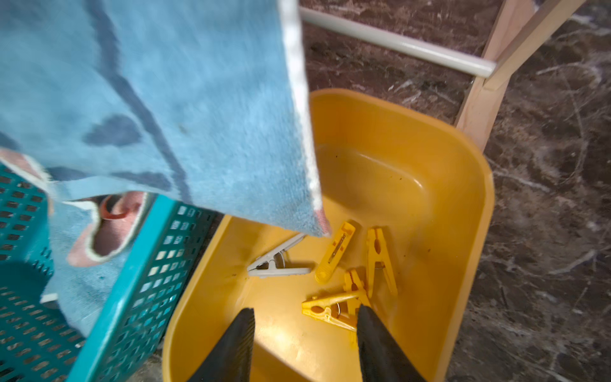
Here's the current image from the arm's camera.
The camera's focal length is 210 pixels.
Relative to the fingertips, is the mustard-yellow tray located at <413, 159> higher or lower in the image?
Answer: Higher.
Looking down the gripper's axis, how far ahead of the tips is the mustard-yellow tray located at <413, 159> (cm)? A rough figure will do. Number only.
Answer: 12
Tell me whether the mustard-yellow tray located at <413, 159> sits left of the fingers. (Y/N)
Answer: N.
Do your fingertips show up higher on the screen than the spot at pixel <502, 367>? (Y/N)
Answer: Y.
